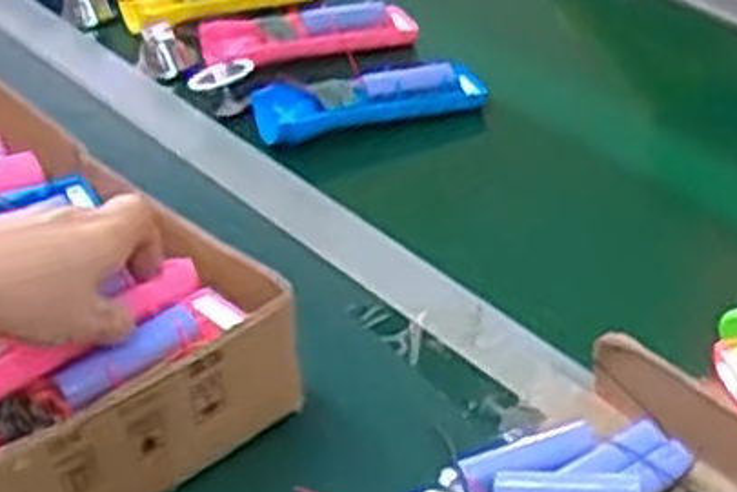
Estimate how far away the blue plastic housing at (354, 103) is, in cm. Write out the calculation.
Edges: (253, 117), (487, 88)
Actual size ≈ 15.9 cm
Size in pixels = √((487 − 253)² + (117 − 88)²) = 236 px
Focal length ≈ 1200 px
Distance = focal length × actual size / size in pixels = 1200 × 15.9 / 236 = 80.8 cm
